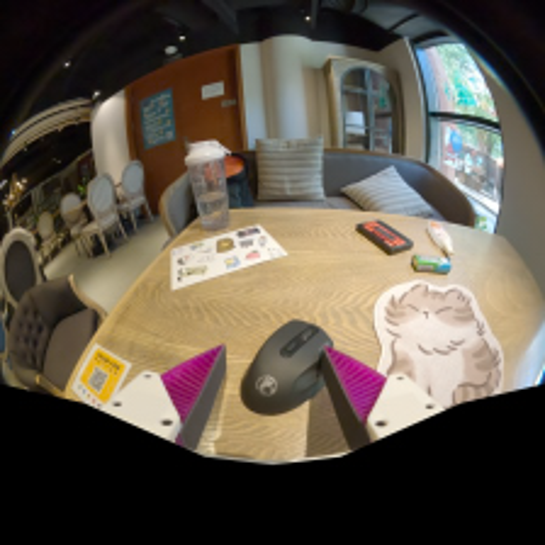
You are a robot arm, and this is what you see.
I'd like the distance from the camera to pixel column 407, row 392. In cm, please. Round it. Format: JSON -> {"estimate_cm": 8}
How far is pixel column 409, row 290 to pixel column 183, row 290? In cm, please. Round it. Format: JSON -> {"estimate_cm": 37}
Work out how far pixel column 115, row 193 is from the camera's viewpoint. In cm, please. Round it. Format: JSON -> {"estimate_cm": 201}
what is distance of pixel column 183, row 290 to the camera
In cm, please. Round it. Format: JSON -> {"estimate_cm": 33}
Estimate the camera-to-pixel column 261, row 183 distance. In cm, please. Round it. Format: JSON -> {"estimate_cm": 126}
